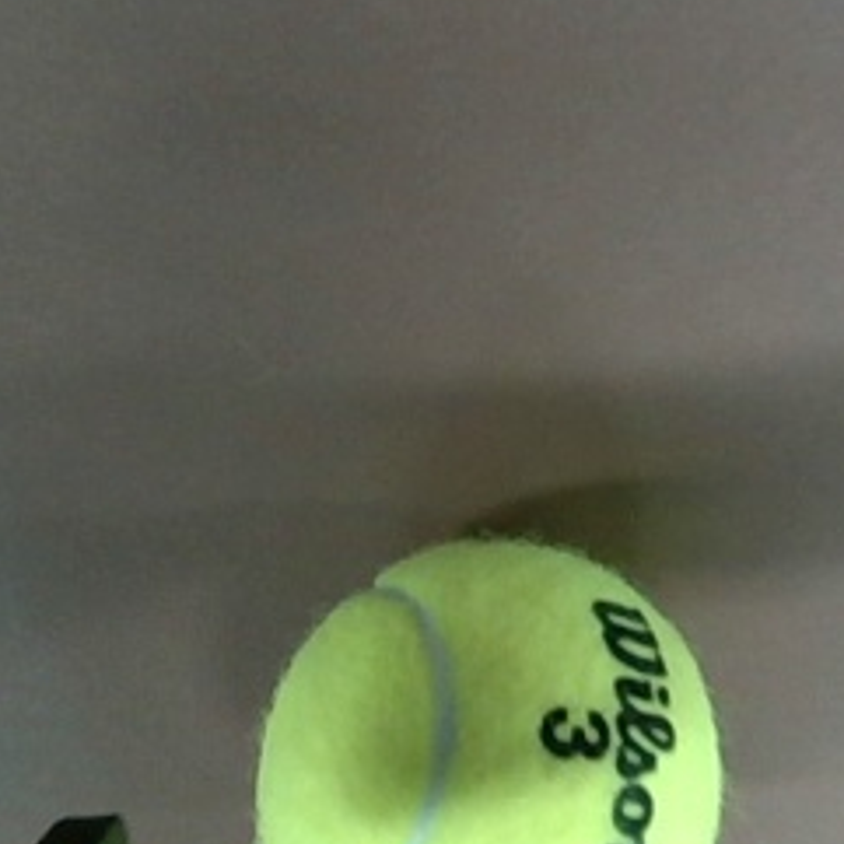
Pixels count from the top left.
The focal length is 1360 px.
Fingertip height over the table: 5.9 centimetres
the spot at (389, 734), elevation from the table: 4.5 centimetres
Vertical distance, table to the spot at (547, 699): 4.3 centimetres
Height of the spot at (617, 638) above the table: 3.1 centimetres
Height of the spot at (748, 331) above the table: 0.0 centimetres
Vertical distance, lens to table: 17.1 centimetres
